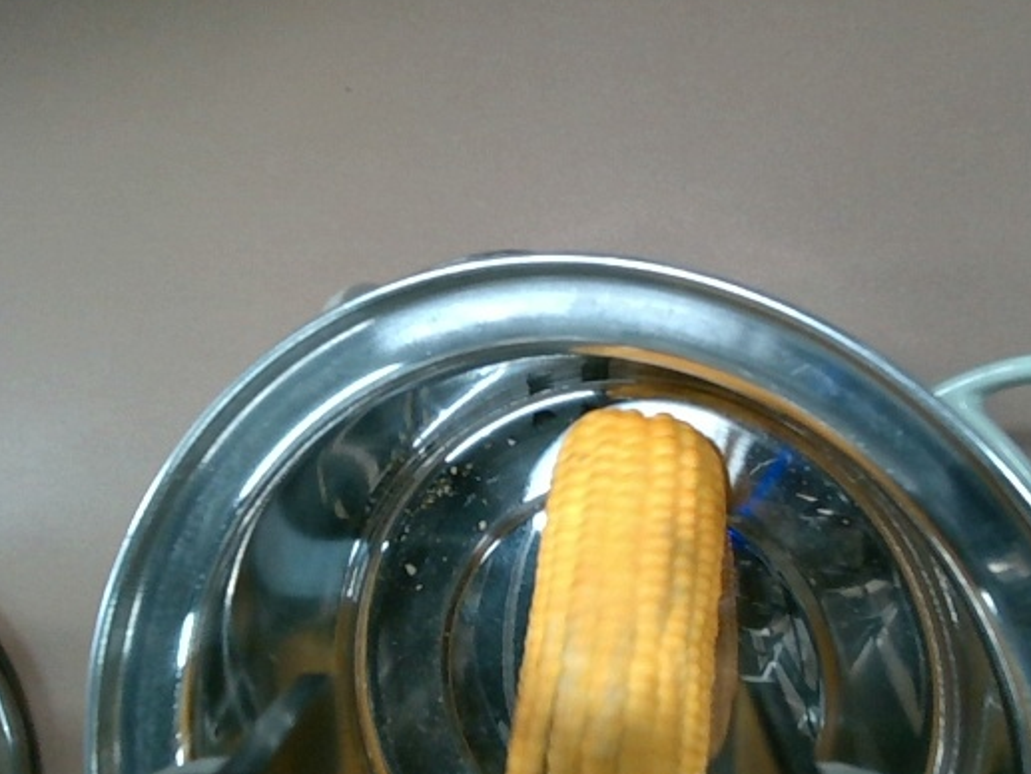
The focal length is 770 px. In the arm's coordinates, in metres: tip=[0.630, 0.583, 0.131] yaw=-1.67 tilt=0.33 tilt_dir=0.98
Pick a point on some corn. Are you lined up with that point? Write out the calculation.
Corn: at (611, 731)
Where the gripper would land: (558, 693)
Error right in the image ≈ 0.013 m
Error up in the image ≈ -0.008 m
Image right, in the arm's axes = (cos(yaw), sin(yaw)) = (cos(-1.67), sin(-1.67)) = (-0.099, -0.995)
Image up, in the arm's axes = (-sin(yaw), cos(yaw)) = (0.995, -0.099)
Move = error right × image right + error up × image up = 0.013 × (-0.099, -0.995) + (-0.008) × (0.995, -0.099) = (-0.009, -0.012) m
Target = tip + move = (0.630, 0.583) + (-0.009, -0.012) = (0.621, 0.571) m
Length of the move = √((-0.009)² + (-0.012)²) = 0.015 m
Lined up (within 0.02 m)? 0.015 < 0.02, so yes
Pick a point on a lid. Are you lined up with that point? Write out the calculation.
Lid: at (340, 525)
Where the gripper would land: (558, 693)
Error right in the image ≈ -0.069 m
Error up in the image ≈ 0.035 m
Image right, in the arm's axes = (cos(yaw), sin(yaw)) = (cos(-1.67), sin(-1.67)) = (-0.099, -0.995)
Image up, in the arm's axes = (-sin(yaw), cos(yaw)) = (0.995, -0.099)
Move = error right × image right + error up × image up = -0.069 × (-0.099, -0.995) + 0.035 × (0.995, -0.099) = (0.042, 0.065) m
Target = tip + move = (0.630, 0.583) + (0.042, 0.065) = (0.672, 0.648) m
Length of the move = √(0.042² + 0.065²) = 0.077 m
Lined up (within 0.02 m)? 0.077 ≥ 0.02, so no
